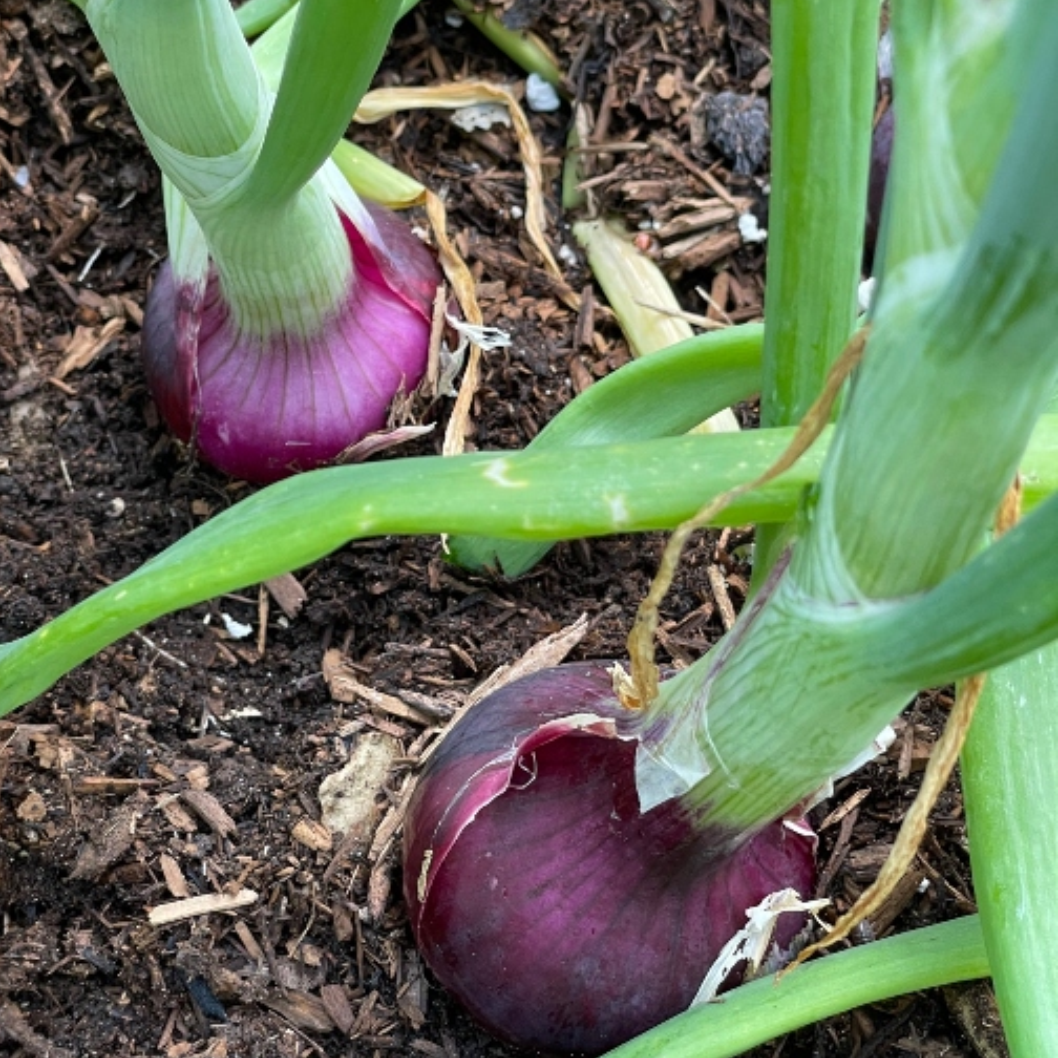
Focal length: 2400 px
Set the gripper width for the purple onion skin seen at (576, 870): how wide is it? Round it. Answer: My estimate is 6 cm.
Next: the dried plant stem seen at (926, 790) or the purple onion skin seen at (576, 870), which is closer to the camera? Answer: Should be the dried plant stem.
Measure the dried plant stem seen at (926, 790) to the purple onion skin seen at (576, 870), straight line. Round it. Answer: 9 cm or so.
